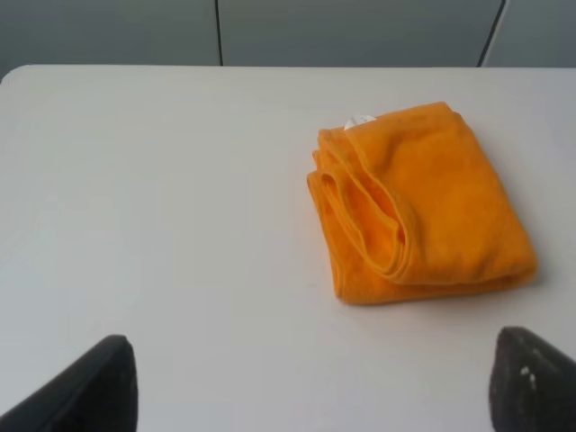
For this image, determine the depth of the surface at (58,393). Tell me briefly. Answer: Its depth is about 8.6 cm.
For this image, determine the depth of the surface at (121,287). Tell me briefly. Answer: Its depth is about 48.3 cm.
For this image, determine the depth of the surface at (304,39). Tell me briefly. Answer: Its depth is about 77.6 cm.
